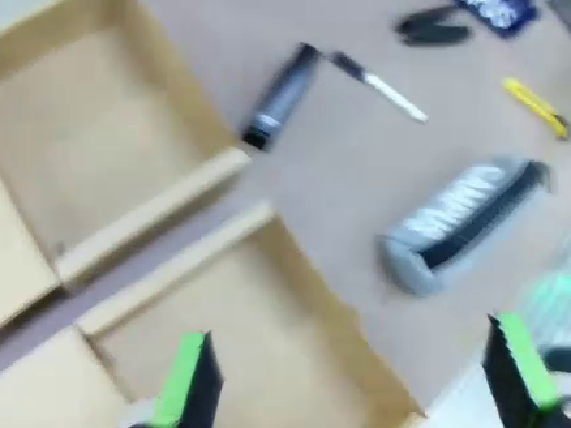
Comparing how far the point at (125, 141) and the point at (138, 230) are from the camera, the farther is the point at (125, 141).
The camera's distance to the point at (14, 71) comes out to 43 centimeters.
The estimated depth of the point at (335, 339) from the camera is 44 centimeters.
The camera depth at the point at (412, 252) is 46 centimeters.
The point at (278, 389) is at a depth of 43 centimeters.
